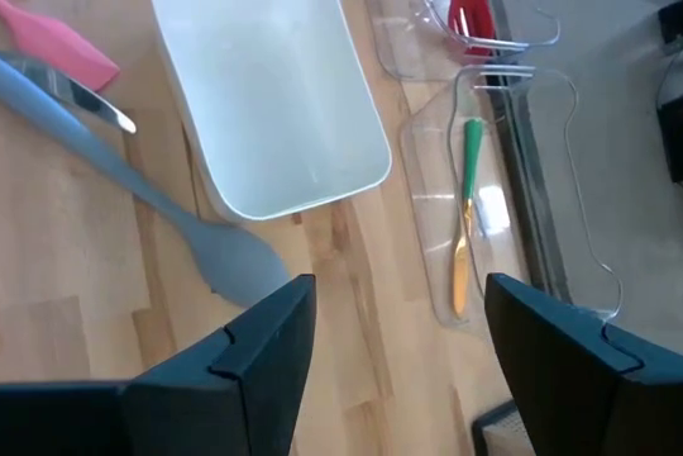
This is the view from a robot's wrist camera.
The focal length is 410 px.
Q: Trimming the image upward from its lower edge, which of the pink spatula at [46, 38] or the grey spoon at [242, 270] is the last to be trimmed off?
A) the grey spoon
B) the pink spatula
A: B)
Q: Should a gripper that must stay clear of the grey spoon at [242, 270] avoid moving right from the pink spatula at [46, 38], as seen by the camera?
A) yes
B) no
A: A)
Q: To remove the green-handled utensil at [472, 131] from the shot by discarding one half, right or left, which half goes?
A) left
B) right
A: B)
Q: Which direction of camera yaw, right or left, would take the green-handled utensil at [472, 131] farther from the middle of the image?
A) right
B) left
A: B)
Q: If a plan requires the grey spoon at [242, 270] to be left of the gripper in the camera view, is that requirement met?
A) yes
B) no
A: A)
Q: Would swinging the camera right bring the pink spatula at [46, 38] closer to the middle of the image?
A) yes
B) no
A: B)
